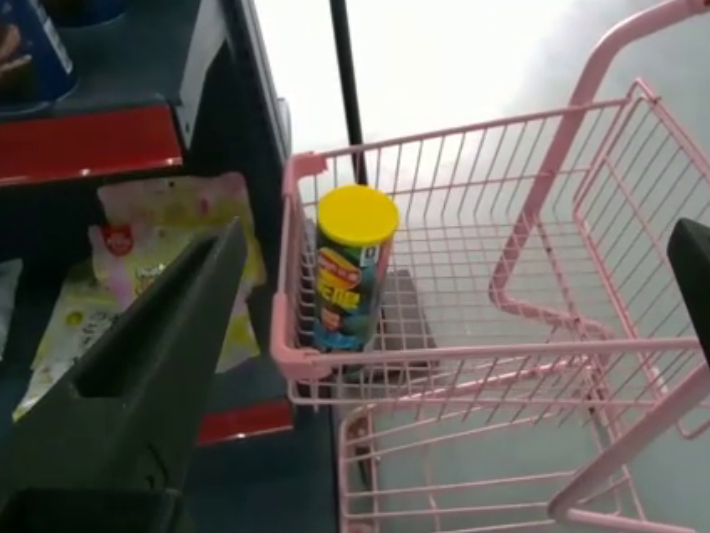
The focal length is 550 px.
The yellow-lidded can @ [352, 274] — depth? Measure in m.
0.462

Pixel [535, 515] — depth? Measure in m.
1.010

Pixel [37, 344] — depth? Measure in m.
0.801

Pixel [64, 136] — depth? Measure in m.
0.385

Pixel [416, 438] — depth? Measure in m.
1.157

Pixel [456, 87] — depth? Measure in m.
2.169

